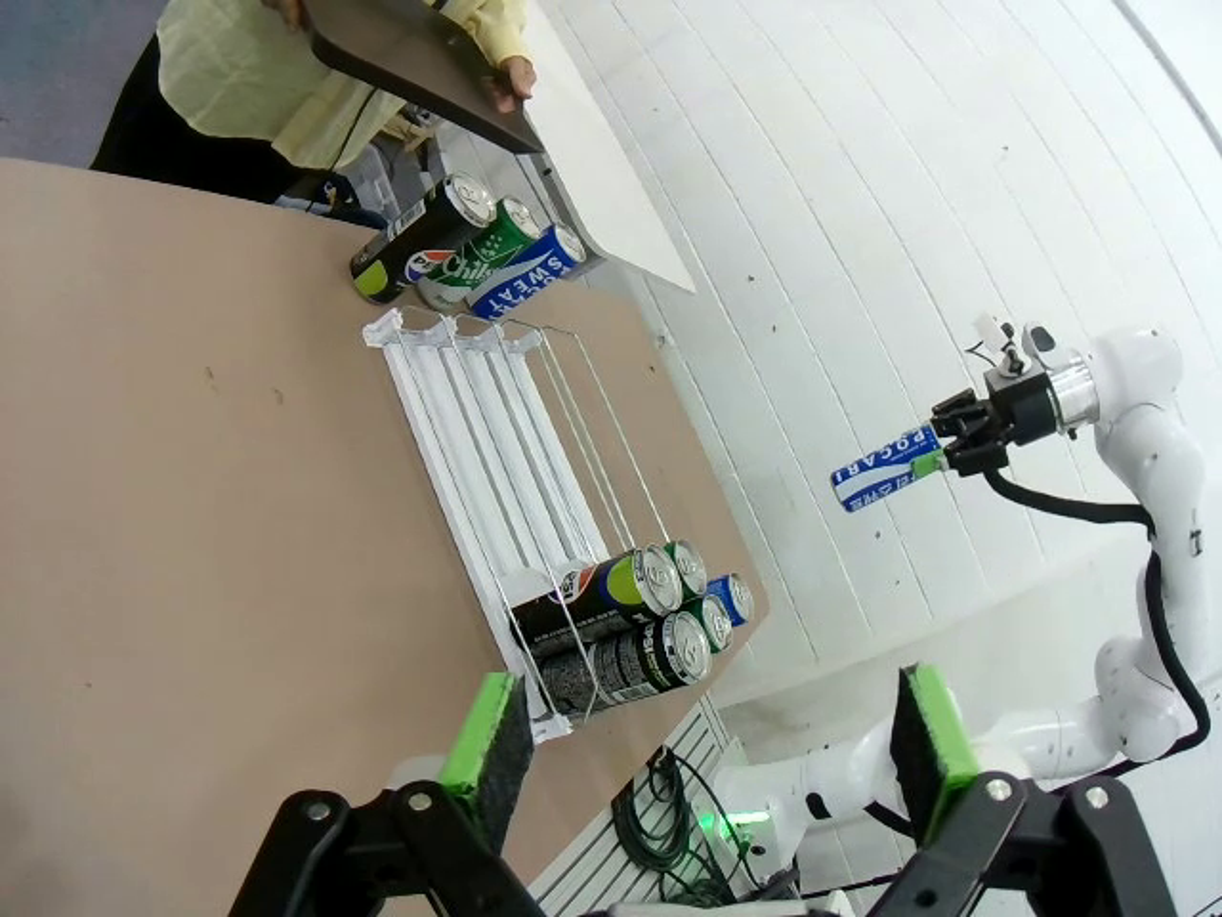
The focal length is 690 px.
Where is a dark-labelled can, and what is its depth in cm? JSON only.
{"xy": [631, 591], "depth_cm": 49.2}
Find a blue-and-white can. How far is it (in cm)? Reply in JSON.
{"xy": [892, 467], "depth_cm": 72.2}
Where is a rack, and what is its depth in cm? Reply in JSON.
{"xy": [478, 381], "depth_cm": 67.1}
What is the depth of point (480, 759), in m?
0.112
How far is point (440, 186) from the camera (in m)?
0.520
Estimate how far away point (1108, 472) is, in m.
1.538
